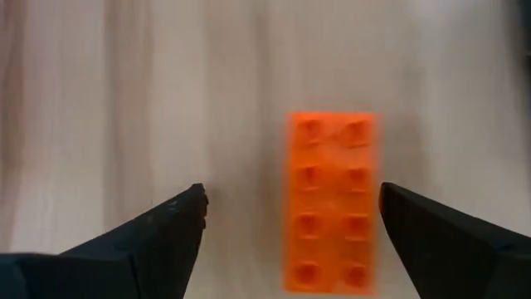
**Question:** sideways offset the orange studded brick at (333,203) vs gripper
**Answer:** Right: 1.3 centimeters.

